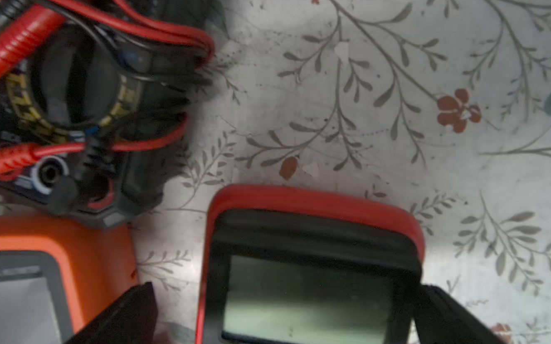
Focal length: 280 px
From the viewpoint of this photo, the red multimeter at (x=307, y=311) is 11.2 centimeters away.
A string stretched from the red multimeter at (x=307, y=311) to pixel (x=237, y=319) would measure 2.7 centimeters.
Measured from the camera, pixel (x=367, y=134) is 12.9 centimeters away.
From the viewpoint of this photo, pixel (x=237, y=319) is 11.5 centimeters away.
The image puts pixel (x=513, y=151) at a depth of 12.4 centimeters.
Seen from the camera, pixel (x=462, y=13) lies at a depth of 11.4 centimeters.
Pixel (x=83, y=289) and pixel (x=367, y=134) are 13.4 centimeters apart.
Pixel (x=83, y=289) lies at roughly 11.9 centimeters from the camera.
